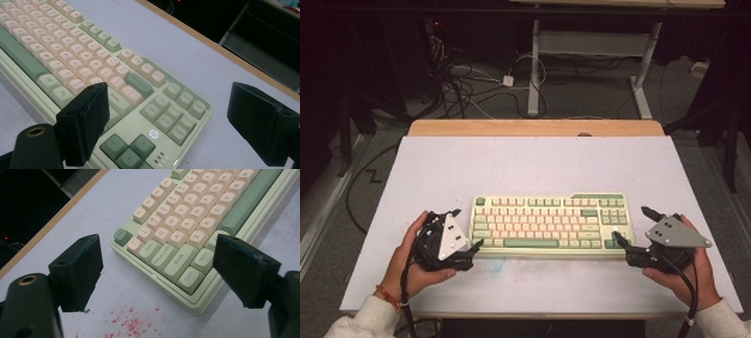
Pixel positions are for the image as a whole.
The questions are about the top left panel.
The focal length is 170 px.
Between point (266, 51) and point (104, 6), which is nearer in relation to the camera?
point (104, 6)

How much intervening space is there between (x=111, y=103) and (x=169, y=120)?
0.217ft

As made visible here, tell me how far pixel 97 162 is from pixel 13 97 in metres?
0.124

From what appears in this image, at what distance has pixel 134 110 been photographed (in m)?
0.192

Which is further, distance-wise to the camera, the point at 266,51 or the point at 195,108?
the point at 266,51

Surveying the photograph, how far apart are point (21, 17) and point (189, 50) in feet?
0.998

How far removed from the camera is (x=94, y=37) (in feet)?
0.848

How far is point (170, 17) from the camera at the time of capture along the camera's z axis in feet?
1.744

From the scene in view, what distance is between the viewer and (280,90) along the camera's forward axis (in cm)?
41.2

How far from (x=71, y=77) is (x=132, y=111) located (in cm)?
7.8

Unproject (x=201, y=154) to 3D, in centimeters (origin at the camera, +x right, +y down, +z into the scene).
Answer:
(6.4, 8.7, 20.7)

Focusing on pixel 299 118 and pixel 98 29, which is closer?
pixel 299 118

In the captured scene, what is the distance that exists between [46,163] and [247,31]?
1.714 metres

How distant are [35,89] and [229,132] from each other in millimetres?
255

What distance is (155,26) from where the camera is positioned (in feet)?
1.372

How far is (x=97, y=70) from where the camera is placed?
214mm

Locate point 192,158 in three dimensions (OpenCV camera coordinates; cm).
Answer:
(5.1, 8.8, 20.0)

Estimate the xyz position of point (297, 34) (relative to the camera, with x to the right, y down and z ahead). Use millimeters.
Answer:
(1114, -384, 1255)

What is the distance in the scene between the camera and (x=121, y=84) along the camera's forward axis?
0.205 metres

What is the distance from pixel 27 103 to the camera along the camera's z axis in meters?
0.189

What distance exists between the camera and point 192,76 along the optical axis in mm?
318

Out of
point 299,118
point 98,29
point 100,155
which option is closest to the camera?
point 299,118

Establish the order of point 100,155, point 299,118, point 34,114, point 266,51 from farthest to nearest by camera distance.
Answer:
point 266,51 > point 34,114 > point 100,155 > point 299,118
